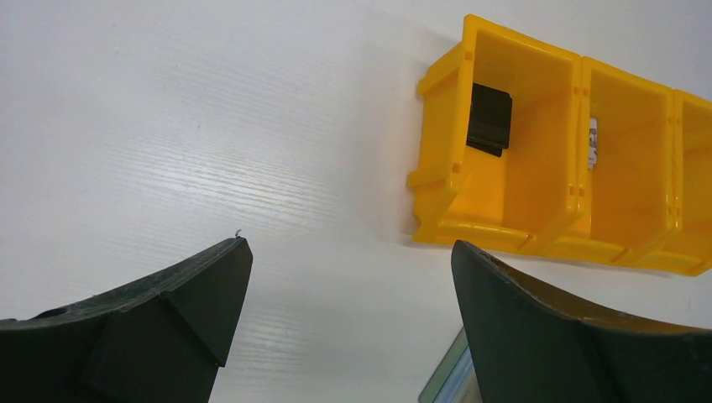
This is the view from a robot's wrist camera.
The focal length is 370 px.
What's the z-distance of the spot at column 188, row 245 from the camera? Answer in a sentence.
Answer:
It's about 27.4 centimeters away.
What's the z-distance of the spot at column 342, row 316 from the camera? Answer in a sentence.
Answer:
It's about 30.8 centimeters away.
What's the z-distance of the spot at column 392, row 21 from the camera? Answer in a sentence.
Answer:
It's about 34.4 centimeters away.
What's the z-distance of the spot at column 390, row 227 from the camera? Answer in a sentence.
Answer:
It's about 32.7 centimeters away.
What's the z-distance of the spot at column 647, row 153 from the camera? Answer in a sentence.
Answer:
It's about 35.0 centimeters away.
What's the z-distance of the spot at column 583, row 209 from the camera? Answer in a sentence.
Answer:
It's about 29.4 centimeters away.
